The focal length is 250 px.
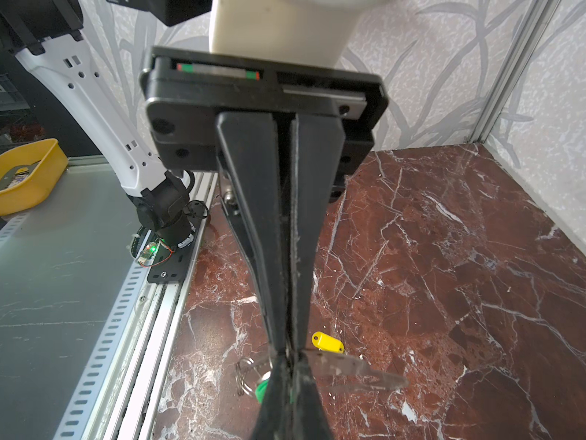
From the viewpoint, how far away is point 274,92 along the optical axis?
0.09 metres

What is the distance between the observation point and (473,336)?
37.1cm

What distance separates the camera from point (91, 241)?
0.54 meters

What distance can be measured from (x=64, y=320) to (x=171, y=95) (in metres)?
0.54

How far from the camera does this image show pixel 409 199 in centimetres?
55.8

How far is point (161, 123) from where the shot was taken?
8.9 cm

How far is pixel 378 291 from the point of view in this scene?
0.42 meters

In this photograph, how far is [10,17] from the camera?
242mm

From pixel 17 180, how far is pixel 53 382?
0.59m

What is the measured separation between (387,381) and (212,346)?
0.845 ft

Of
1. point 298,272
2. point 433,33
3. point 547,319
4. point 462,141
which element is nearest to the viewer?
point 298,272

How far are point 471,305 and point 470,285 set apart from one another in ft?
0.12

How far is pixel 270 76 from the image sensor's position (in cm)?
9.5

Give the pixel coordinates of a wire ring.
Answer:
(248,372)

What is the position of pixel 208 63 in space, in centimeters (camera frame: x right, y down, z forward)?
(-3.1, -5.4, 9.2)

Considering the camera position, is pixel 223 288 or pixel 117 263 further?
pixel 117 263

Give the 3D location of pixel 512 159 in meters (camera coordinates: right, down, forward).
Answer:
(0.541, -0.139, 0.623)

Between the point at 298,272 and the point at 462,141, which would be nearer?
the point at 298,272
